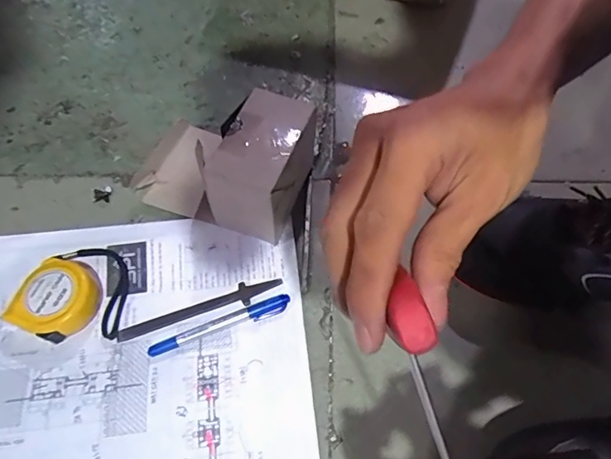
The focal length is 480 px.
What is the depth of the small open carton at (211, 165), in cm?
48.3
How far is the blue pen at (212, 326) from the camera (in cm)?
43.7
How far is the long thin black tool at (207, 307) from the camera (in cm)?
45.4
